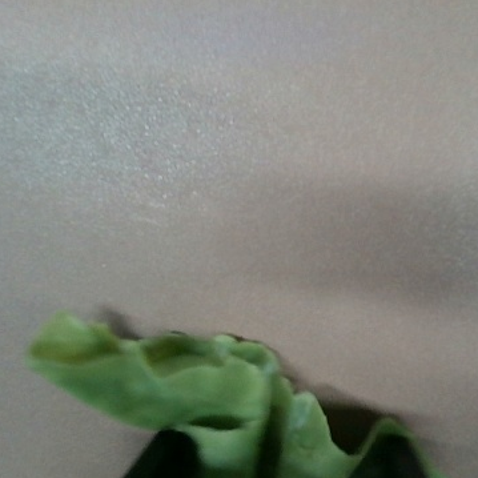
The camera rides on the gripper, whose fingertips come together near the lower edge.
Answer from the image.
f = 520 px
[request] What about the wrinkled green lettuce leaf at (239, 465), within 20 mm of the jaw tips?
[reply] no
